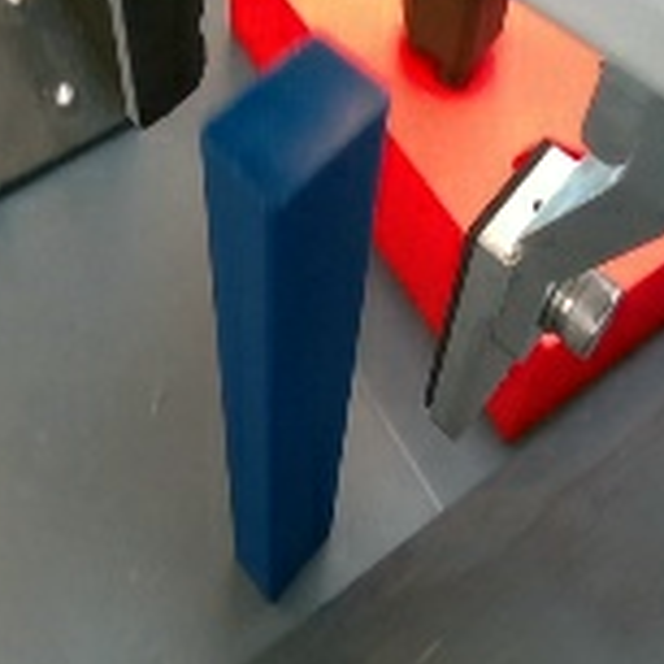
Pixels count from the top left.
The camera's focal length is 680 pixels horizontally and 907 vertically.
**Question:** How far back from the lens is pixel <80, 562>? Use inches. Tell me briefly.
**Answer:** Looks like 9.3 inches.

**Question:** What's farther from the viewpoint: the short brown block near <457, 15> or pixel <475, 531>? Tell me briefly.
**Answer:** Farther: the short brown block near <457, 15>

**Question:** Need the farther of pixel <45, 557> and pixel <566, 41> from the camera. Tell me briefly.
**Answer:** Pixel <566, 41> is farther.

